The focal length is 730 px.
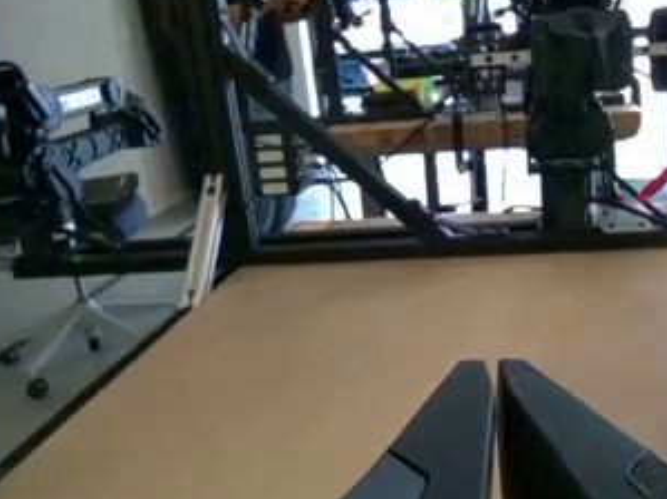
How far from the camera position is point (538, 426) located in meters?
0.079

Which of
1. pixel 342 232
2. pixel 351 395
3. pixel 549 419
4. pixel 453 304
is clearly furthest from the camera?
pixel 342 232

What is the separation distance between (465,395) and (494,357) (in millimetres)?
444

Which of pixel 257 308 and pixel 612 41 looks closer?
pixel 612 41

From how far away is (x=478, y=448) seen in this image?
0.073 metres

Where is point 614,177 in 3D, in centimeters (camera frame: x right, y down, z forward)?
(28.8, -7.5, 71.2)

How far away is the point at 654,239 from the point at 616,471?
0.683m

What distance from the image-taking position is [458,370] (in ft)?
0.322

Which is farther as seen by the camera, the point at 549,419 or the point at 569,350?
the point at 569,350

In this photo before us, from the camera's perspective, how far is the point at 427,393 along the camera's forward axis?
484mm

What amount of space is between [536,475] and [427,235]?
69.1cm

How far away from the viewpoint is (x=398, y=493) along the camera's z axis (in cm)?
6.5

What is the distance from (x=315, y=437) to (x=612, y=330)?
239 millimetres

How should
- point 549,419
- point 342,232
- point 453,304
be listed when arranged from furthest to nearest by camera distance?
point 342,232 > point 453,304 > point 549,419

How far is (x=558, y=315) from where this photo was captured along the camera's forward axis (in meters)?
0.565

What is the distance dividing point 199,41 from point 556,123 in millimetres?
364

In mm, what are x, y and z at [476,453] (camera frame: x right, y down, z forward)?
(15, 21, 72)

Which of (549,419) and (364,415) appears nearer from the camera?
(549,419)

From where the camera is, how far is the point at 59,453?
0.493 m

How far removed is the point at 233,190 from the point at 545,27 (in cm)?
37.7

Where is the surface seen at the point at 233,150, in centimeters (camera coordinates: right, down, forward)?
(-10.0, -10.2, 78.1)

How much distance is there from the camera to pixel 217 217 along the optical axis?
0.762 m

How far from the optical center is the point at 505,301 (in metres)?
0.606
